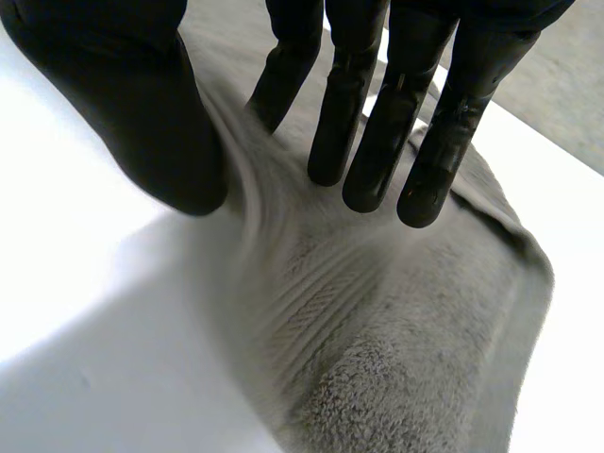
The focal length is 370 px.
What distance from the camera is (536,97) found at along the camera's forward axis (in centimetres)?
54.9

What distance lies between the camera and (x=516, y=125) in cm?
53.4

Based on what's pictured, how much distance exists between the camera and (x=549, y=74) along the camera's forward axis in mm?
529

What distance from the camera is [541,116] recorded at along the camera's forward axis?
0.555 metres

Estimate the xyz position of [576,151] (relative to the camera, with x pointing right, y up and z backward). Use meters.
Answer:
(0.414, 0.107, -0.549)

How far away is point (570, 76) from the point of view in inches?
20.41

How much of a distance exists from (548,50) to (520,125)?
0.349ft

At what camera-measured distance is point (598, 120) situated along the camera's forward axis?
52.0 centimetres

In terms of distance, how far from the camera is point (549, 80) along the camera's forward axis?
0.532 meters

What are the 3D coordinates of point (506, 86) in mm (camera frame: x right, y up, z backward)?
(318, 210, -564)

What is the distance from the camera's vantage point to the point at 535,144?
1.689ft

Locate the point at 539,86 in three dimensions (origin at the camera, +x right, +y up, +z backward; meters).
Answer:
(0.354, 0.202, -0.542)

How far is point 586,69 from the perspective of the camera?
19.91 inches
